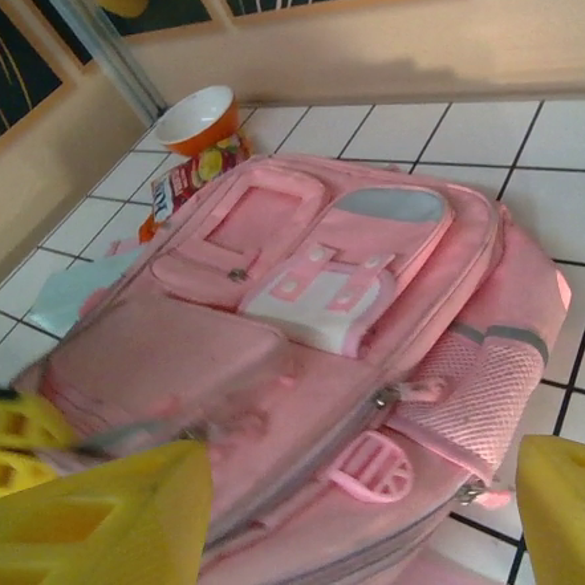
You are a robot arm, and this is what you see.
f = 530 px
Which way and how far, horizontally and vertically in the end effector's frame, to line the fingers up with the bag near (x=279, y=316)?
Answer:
51 millimeters left and 119 millimeters down
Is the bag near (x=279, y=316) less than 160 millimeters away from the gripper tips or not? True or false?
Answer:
False
